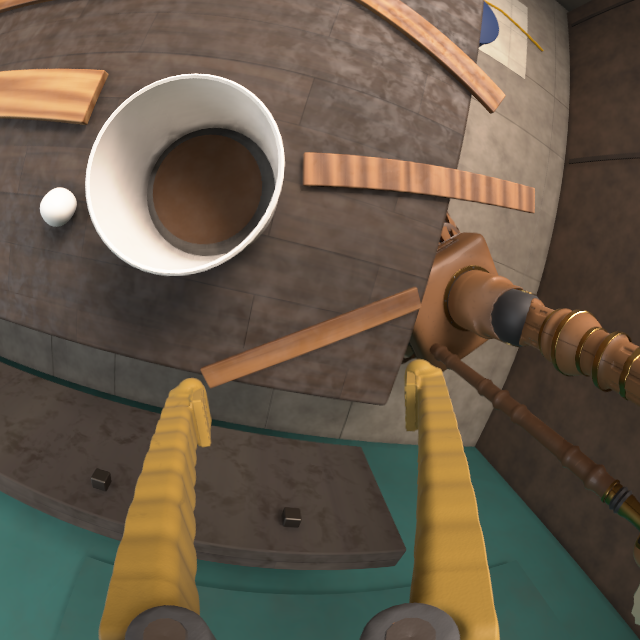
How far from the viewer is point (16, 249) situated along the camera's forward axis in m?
0.563

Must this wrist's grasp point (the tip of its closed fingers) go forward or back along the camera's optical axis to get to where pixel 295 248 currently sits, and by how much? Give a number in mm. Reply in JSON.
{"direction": "forward", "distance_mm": 463}

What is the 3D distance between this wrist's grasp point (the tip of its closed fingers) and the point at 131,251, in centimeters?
38.0

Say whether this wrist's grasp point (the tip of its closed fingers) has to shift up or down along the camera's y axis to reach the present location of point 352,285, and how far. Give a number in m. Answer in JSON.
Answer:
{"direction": "up", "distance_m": 0.134}

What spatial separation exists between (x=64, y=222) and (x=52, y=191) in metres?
0.079

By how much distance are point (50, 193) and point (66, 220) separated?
0.248 ft

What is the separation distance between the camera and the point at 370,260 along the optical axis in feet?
2.372

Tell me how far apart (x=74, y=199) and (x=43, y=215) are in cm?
8.1

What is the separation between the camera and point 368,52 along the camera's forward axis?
58.1 cm

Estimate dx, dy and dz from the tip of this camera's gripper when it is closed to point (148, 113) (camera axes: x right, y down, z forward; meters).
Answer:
(-0.270, -0.393, 0.175)

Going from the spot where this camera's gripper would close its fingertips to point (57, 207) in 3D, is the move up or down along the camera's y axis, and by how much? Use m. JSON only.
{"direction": "up", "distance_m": 0.295}

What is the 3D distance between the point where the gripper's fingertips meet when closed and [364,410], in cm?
167.8

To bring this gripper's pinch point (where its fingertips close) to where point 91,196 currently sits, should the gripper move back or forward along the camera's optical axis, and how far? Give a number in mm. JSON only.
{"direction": "forward", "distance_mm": 141}

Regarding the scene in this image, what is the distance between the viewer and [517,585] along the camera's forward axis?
817mm

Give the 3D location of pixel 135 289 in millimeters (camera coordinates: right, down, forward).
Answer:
(-422, -70, 655)

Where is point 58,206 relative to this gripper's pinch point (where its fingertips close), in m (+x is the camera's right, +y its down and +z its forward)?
(-0.547, -0.297, 0.274)

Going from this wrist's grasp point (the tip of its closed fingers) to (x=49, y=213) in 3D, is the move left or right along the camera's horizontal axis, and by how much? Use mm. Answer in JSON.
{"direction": "left", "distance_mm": 568}

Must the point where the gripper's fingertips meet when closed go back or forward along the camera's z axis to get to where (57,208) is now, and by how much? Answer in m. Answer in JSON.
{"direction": "forward", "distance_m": 0.273}

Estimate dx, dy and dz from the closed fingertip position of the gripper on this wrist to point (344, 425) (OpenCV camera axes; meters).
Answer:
(0.154, 0.563, 1.596)

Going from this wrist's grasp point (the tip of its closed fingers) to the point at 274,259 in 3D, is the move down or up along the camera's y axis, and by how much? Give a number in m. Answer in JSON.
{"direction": "up", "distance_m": 0.187}
